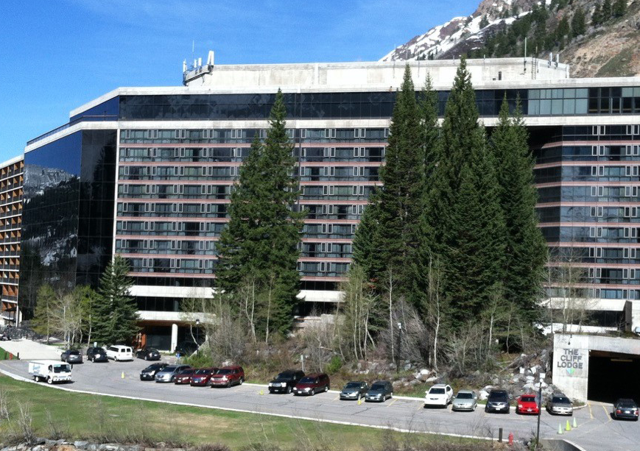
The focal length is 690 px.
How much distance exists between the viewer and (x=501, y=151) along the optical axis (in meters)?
72.4

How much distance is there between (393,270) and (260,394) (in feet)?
72.1

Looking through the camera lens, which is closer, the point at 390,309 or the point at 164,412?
the point at 164,412

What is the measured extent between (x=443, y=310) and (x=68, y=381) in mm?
33829

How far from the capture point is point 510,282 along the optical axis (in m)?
66.6

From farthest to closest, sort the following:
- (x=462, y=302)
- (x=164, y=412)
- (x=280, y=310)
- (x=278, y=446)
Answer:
(x=280, y=310)
(x=462, y=302)
(x=164, y=412)
(x=278, y=446)

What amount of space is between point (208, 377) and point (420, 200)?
29.0 m

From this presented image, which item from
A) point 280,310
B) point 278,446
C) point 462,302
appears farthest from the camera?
point 280,310

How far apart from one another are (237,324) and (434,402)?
26348 mm

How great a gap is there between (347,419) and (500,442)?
1228cm

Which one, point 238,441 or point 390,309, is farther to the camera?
point 390,309

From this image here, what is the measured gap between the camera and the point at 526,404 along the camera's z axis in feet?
155

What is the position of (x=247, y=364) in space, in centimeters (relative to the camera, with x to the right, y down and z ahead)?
(-711, 1370, 6817)

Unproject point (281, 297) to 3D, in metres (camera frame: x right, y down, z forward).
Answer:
(-4.12, 7.87, 75.20)

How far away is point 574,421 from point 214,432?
22.7 m

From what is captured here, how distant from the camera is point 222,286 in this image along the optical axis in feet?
255

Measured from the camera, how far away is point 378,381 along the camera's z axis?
56319 millimetres

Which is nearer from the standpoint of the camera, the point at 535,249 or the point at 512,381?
the point at 512,381

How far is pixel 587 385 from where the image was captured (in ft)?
177

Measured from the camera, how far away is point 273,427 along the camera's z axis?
141ft

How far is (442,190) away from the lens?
222 ft

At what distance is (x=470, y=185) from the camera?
63780 millimetres

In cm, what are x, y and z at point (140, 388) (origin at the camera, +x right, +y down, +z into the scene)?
(-1509, 1373, 5911)
